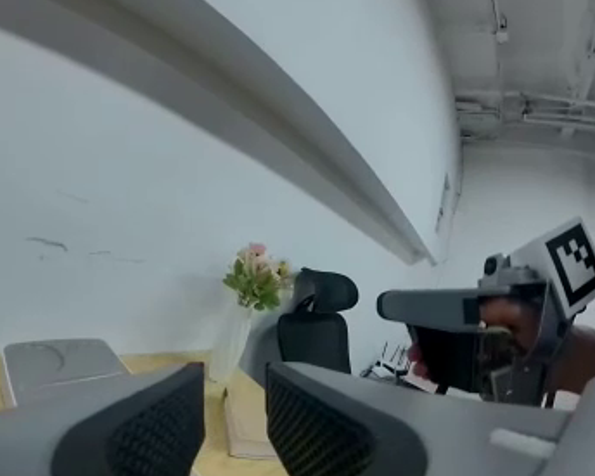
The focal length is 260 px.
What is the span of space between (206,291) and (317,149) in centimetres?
64.5

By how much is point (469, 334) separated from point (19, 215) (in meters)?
0.656

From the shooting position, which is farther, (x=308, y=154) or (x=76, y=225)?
(x=308, y=154)

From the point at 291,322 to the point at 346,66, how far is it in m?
0.866

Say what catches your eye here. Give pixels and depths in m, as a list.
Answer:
- box lid [57, 362]: 0.293 m

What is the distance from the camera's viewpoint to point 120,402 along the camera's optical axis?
0.205 ft

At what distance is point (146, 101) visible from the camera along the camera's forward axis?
464 mm

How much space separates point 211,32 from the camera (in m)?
0.442

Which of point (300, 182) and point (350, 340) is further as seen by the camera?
point (350, 340)

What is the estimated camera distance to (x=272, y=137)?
791 mm

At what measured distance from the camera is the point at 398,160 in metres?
1.246

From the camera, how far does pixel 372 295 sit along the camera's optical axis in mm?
1843

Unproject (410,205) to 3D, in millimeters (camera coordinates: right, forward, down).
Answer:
(683, 1563, -194)

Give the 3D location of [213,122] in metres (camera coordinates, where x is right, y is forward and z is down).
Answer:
(-0.206, 0.612, -0.302)

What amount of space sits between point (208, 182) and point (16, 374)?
57.5cm

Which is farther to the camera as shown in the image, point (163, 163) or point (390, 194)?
point (390, 194)

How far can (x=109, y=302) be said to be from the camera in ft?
1.565

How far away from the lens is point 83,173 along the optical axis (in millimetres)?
393
